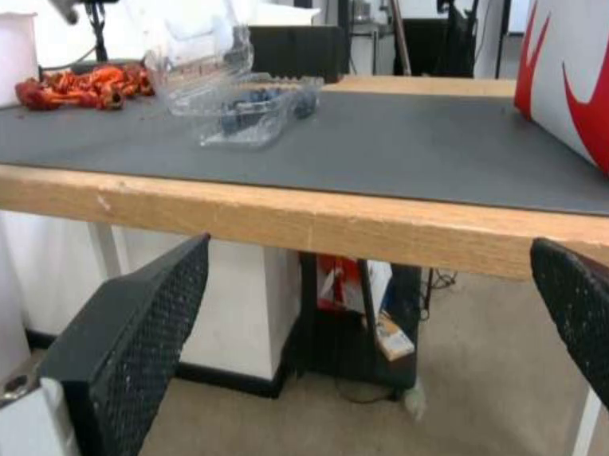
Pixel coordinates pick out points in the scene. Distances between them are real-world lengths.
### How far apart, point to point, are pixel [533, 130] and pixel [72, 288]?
1433 mm

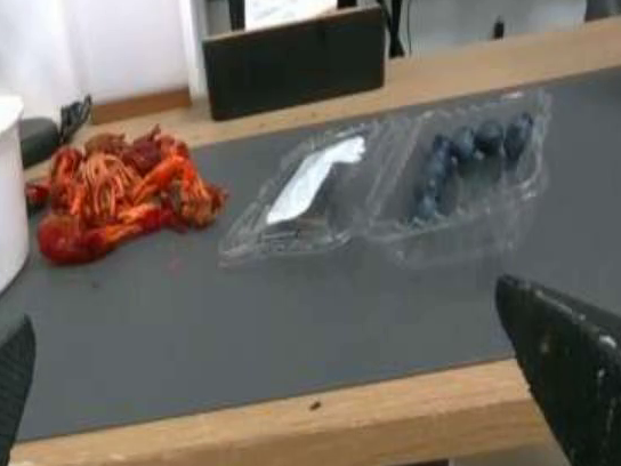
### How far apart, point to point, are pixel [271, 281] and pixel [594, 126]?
339 mm

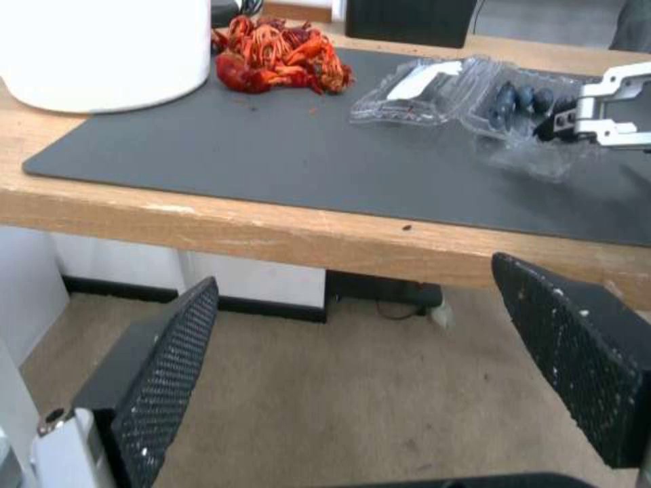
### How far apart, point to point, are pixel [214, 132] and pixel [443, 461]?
895 mm

